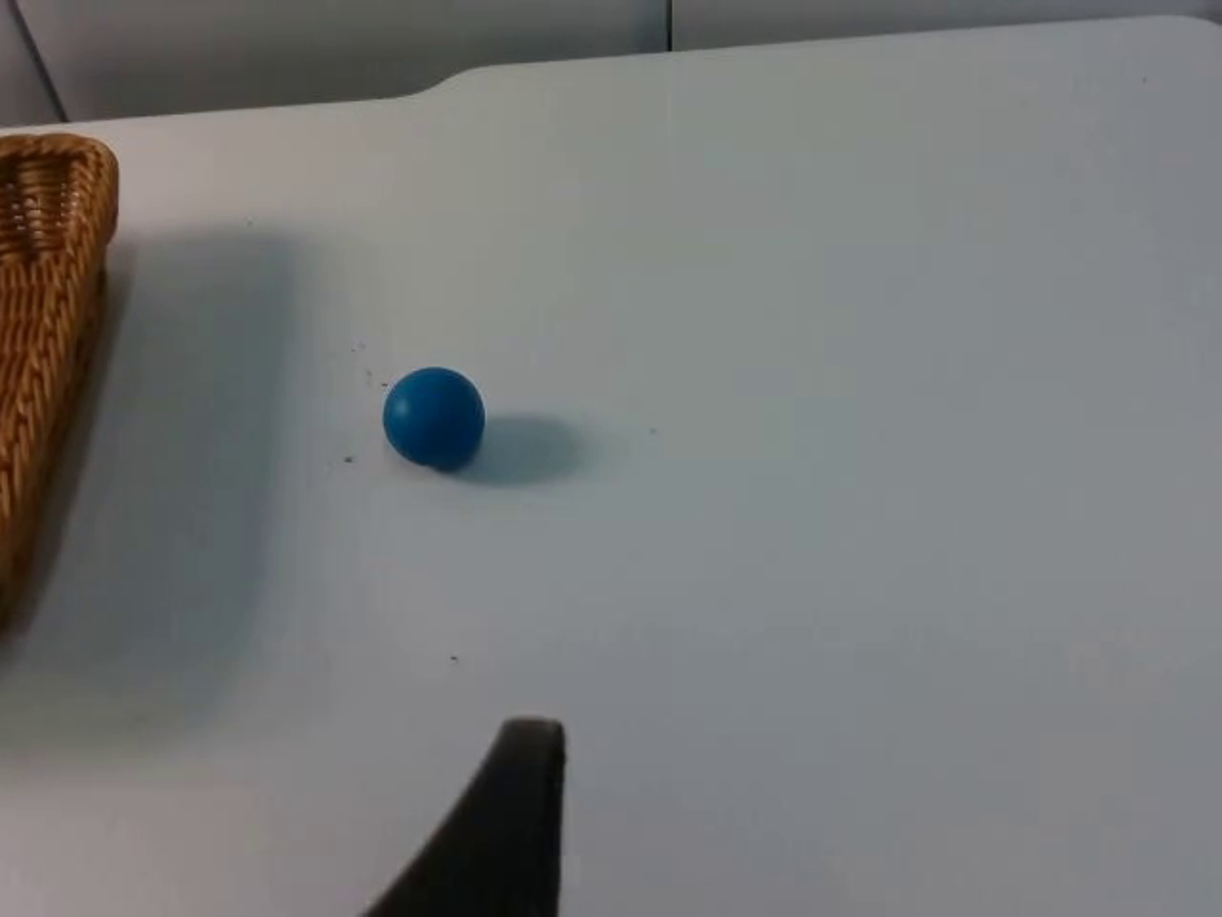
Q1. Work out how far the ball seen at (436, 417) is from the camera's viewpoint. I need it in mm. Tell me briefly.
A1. Its depth is about 457 millimetres.

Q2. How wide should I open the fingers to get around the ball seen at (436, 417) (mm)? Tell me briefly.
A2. It's about 42 millimetres across.

